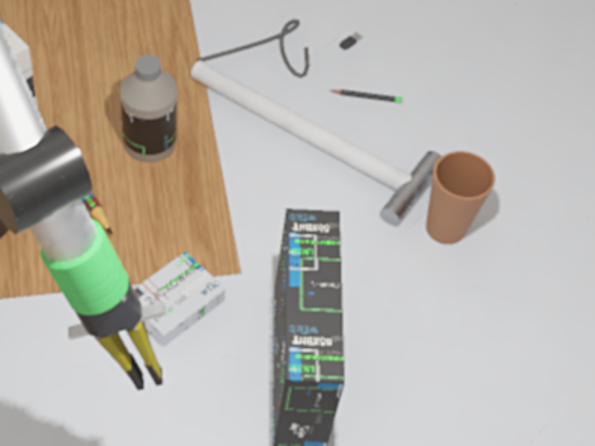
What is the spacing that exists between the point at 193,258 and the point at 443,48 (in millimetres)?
478

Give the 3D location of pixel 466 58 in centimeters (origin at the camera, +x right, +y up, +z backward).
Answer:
(22.3, 22.0, -154.3)

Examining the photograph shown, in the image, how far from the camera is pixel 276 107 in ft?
4.693

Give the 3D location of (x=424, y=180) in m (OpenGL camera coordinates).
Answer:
(0.151, 0.052, -1.386)

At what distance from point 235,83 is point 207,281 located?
30.1cm

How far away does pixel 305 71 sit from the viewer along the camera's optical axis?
1.496 meters

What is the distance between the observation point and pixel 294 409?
111.3 centimetres

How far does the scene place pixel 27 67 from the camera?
1.295 m

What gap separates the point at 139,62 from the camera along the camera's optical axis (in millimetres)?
1300

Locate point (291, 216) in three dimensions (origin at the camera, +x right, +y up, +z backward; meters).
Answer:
(-0.006, 0.007, -1.170)

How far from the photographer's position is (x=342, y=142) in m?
1.407

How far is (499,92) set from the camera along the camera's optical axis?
1.512m

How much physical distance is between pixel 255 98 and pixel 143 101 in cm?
17.9

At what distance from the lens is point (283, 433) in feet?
3.801

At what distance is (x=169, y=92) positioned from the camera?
1323 mm
